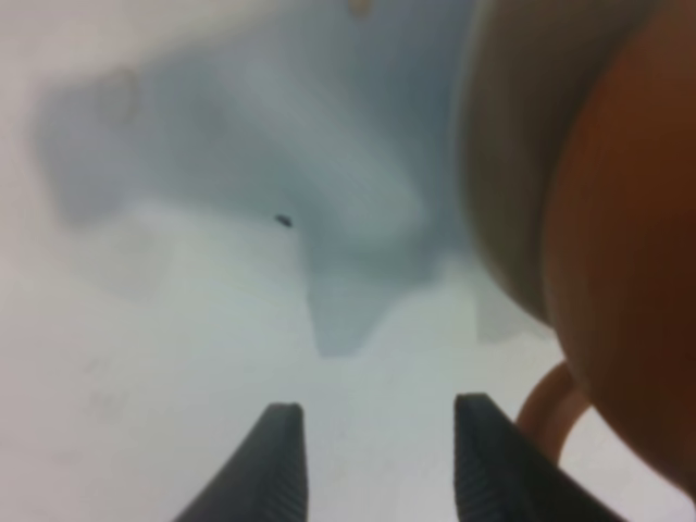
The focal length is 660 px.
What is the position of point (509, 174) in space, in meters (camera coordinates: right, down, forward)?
(0.030, -0.017, 0.127)

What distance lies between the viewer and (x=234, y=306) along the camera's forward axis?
0.456 ft

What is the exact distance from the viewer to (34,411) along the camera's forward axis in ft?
0.49

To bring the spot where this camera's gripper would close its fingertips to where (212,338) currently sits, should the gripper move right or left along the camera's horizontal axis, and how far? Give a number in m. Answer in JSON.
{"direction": "left", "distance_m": 0.032}

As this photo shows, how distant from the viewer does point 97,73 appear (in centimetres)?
11.3

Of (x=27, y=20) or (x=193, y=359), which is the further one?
(x=193, y=359)

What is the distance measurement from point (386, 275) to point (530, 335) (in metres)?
0.04

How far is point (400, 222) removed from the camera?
13.1 cm

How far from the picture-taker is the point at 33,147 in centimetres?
11.9

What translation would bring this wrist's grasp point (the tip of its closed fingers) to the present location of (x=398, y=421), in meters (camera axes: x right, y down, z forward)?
(0.009, 0.009, 0.040)

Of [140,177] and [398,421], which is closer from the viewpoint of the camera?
[140,177]

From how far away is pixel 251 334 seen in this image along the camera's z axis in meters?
0.14

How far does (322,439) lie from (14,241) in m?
0.08

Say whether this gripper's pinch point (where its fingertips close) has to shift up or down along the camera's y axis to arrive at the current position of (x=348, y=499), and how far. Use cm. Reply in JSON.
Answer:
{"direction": "down", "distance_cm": 3.2}

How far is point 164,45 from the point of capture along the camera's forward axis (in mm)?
111

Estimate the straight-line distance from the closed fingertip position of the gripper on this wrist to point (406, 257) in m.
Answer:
0.04

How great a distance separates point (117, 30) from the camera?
10.9 centimetres

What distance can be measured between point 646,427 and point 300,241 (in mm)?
69

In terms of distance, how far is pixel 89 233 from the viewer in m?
0.13

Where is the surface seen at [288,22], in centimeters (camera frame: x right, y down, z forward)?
(-1.0, -3.9, 11.0)

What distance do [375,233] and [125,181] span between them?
48mm

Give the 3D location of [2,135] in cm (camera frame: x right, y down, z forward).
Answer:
(-6.1, -2.2, 11.8)

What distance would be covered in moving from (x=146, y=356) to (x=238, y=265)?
3.1 cm

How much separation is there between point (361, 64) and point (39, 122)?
5.7 centimetres
